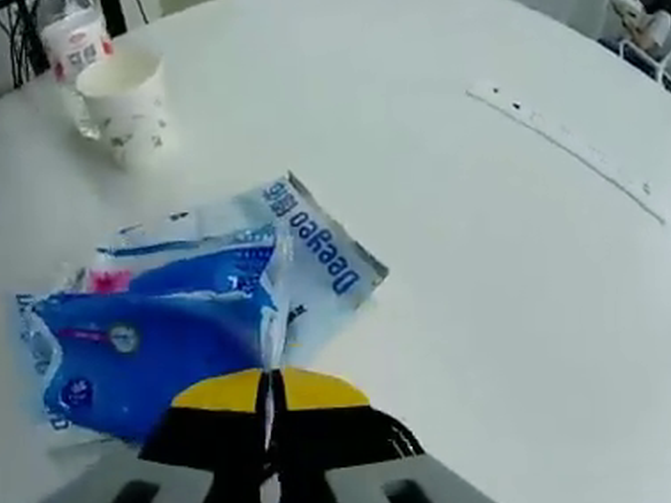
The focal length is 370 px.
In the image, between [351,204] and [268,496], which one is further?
[351,204]

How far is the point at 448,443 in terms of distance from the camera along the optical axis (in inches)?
7.07

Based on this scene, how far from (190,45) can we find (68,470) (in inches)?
18.61

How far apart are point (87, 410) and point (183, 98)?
11.81 inches

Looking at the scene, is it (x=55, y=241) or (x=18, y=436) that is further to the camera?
(x=55, y=241)

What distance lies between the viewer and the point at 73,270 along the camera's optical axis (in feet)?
0.680

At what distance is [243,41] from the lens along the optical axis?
0.409m

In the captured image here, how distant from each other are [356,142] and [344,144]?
11mm

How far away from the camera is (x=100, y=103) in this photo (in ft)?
0.659

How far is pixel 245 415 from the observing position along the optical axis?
3.21 inches

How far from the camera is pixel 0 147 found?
0.870 ft

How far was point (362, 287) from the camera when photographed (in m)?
0.211

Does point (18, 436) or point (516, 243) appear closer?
point (18, 436)

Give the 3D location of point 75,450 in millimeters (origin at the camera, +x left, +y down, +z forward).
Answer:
(131, 116, 146)

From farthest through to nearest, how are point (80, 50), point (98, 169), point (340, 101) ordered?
point (340, 101) > point (98, 169) > point (80, 50)

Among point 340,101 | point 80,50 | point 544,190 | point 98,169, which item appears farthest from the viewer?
point 340,101

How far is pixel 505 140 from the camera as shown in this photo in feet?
1.104

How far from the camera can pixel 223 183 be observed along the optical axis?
26.6 centimetres

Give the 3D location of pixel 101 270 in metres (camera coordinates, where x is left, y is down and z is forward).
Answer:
(0.142, 0.015, 0.199)

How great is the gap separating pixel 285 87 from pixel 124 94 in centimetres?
18.4

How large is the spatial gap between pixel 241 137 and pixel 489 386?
0.266 meters

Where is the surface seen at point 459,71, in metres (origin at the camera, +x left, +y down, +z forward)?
(-0.164, -0.213, 0.411)

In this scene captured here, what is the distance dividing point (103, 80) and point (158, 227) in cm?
13.4
